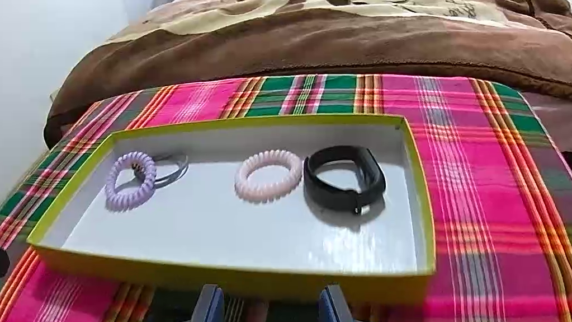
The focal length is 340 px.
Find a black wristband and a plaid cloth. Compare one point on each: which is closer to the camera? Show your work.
Black wristband: at (347, 201), depth ≈ 22.3 cm
Plaid cloth: at (524, 299), depth ≈ 15.8 cm
Depths: 15.8 < 22.3
Closer to the camera: plaid cloth
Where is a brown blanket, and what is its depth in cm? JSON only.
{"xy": [455, 24], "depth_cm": 69.4}
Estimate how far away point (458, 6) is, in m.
0.81
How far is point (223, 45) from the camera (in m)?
0.73
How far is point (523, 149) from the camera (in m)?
0.25
